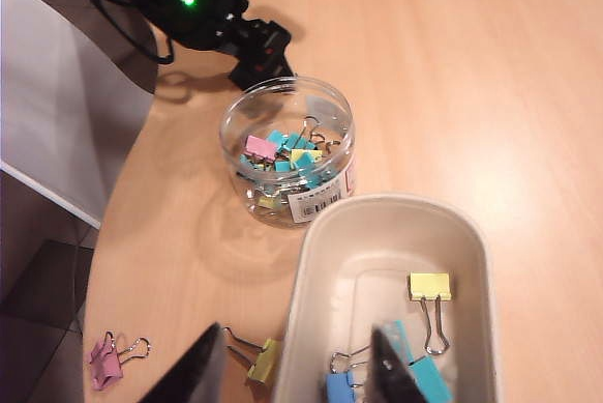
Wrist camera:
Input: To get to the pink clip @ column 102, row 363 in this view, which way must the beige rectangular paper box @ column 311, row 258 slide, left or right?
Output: left
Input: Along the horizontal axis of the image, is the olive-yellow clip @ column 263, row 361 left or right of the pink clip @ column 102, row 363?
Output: right
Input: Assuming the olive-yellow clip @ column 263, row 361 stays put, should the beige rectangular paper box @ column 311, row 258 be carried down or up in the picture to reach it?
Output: down
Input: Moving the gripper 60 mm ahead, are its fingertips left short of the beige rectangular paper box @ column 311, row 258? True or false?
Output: true
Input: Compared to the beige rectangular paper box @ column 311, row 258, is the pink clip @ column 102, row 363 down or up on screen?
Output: down
